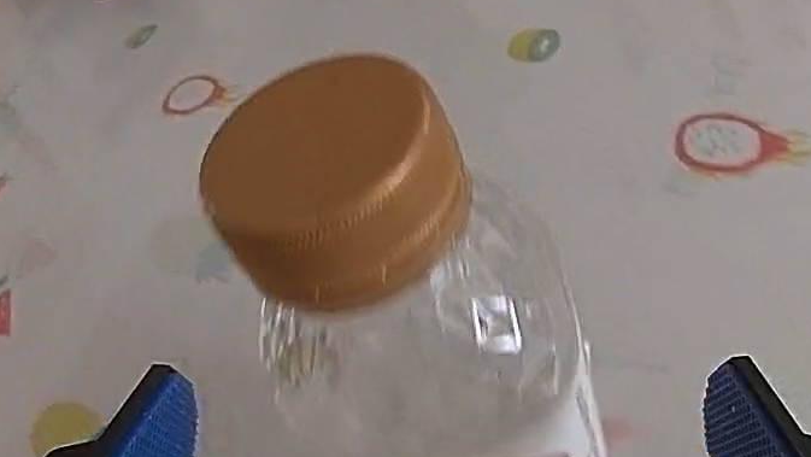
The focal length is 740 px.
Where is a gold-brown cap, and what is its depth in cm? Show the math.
Pixel: (335, 176)
Endpoints: (230, 250), (448, 119)
Size in the image = sqrt((448 - 230)^2 + (250 - 119)^2) = 254 px
True size: about 3.7 cm
Depth = focal length * true size / size in the image = 740 * 3.7 / 254 = 10.8 cm
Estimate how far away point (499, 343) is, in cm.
12.2
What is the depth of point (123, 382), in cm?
27.5
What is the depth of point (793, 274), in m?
0.231
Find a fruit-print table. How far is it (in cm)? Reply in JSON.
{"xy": [803, 236], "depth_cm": 23.9}
